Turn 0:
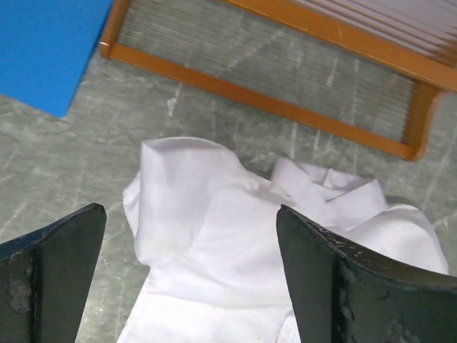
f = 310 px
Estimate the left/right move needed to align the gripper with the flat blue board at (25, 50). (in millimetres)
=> 228 mm to the left
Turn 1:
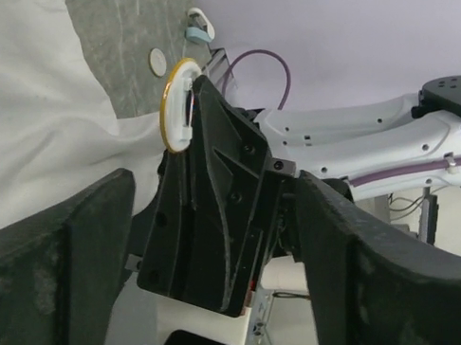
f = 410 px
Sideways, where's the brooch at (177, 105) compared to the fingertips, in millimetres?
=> 17 mm to the left
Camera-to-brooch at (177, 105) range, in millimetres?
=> roughly 182 mm
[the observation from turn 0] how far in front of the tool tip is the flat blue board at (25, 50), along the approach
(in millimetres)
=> roughly 295 mm
